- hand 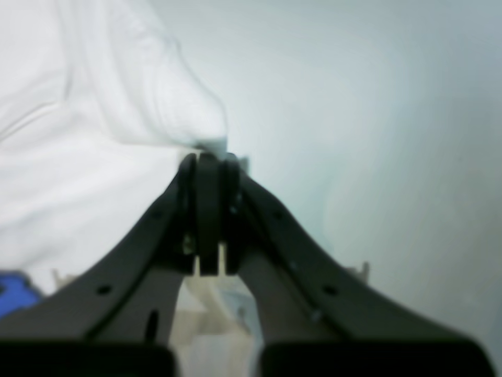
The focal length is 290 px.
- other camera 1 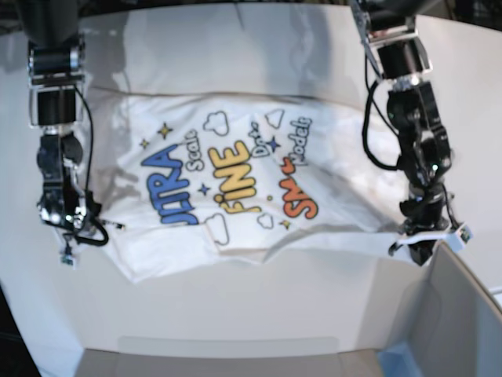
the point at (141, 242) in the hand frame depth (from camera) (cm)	7.2
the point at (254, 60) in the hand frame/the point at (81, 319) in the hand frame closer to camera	point at (81, 319) in the hand frame
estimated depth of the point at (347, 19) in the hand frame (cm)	15.8
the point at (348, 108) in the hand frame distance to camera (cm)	16.3
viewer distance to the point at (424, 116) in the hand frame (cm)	17.1
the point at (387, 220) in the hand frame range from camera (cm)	17.5
